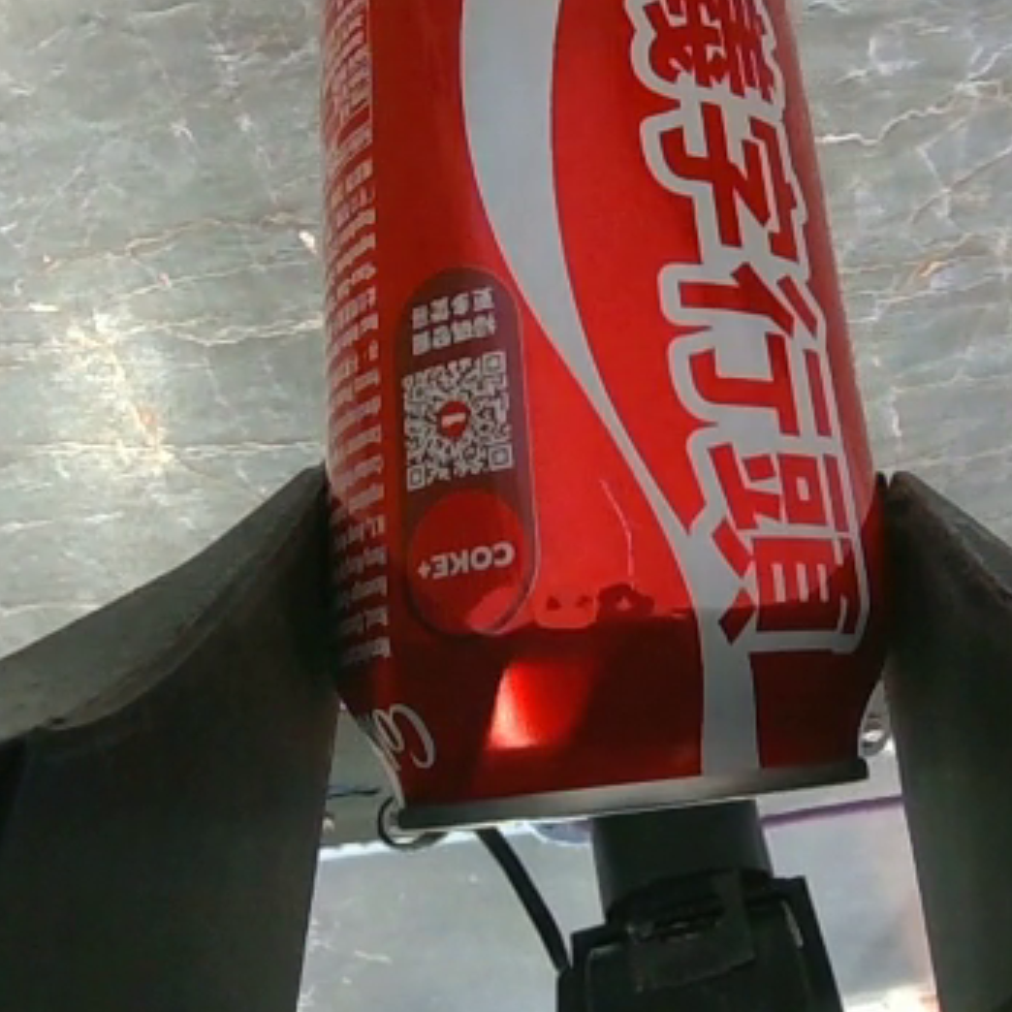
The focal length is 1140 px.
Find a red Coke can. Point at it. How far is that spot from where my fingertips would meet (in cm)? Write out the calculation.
Where the fingertips would meet: pixel (619, 510), depth ≈ 14.9 cm
Red Coke can: pixel (577, 289), depth ≈ 11.9 cm
Forward = object depth − fingertip depth = 11.9 − 14.9 = -3.0 cm
Right of the fingertips ≈ -0.4 cm
Down from the fingertips ≈ -2.6 cm
Total distance = √(forward² + right² + down²) = √((-3.0)² + (-0.4)² + (-2.6)²) = 4.0 cm
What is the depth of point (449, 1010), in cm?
66.7
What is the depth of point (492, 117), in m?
0.126
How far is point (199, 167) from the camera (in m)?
0.226
